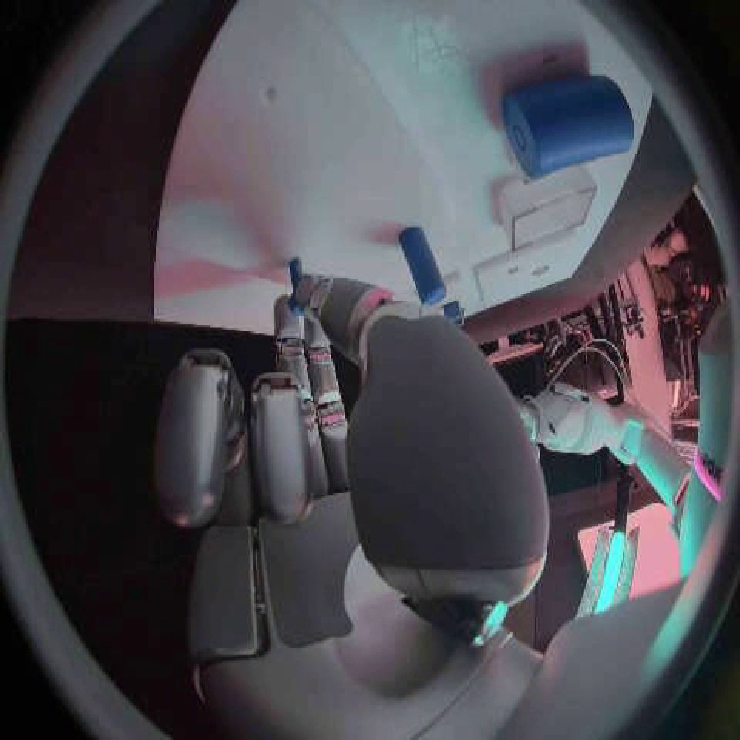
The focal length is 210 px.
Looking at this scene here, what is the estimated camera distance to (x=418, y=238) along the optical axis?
0.112 m

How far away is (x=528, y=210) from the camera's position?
0.299ft

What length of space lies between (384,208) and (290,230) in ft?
0.181

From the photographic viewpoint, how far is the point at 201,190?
0.062m

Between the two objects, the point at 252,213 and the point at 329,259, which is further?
the point at 329,259

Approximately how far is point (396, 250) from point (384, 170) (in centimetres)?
6.3

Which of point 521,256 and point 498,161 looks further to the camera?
point 521,256

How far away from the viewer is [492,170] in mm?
86

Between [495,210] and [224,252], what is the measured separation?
7.07 inches

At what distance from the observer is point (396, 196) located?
101 mm

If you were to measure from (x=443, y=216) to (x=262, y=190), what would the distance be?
11.0 centimetres

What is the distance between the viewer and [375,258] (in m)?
0.149

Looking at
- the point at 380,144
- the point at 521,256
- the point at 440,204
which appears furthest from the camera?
the point at 521,256

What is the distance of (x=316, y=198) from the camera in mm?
91

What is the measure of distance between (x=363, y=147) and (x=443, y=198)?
5.9 centimetres

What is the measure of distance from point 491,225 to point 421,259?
79 millimetres

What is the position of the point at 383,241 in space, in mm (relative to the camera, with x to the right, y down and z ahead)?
(12, -70, 133)

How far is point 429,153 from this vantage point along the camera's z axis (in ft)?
0.258

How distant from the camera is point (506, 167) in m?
0.082

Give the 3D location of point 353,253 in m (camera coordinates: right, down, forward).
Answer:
(-0.008, -0.065, 0.138)

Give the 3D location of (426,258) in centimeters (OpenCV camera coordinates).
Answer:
(3.4, -5.0, 10.9)

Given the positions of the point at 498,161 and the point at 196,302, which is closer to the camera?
the point at 498,161

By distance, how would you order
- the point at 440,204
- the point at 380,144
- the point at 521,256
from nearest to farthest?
the point at 380,144, the point at 440,204, the point at 521,256
